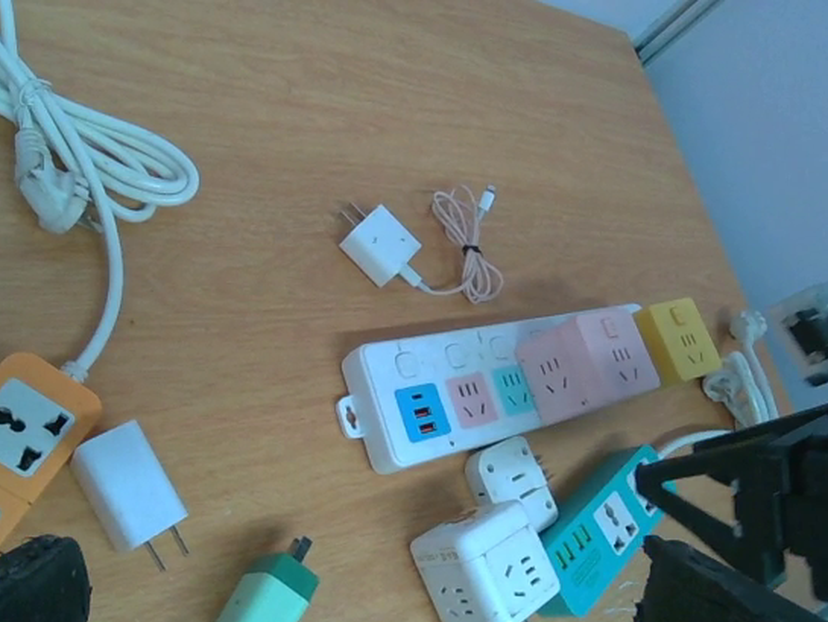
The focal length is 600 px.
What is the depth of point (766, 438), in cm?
26.5
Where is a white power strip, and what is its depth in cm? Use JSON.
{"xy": [432, 396], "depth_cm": 37.5}
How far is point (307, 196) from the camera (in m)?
0.423
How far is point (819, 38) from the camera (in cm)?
65.2
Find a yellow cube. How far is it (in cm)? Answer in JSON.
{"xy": [672, 327], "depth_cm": 42.5}
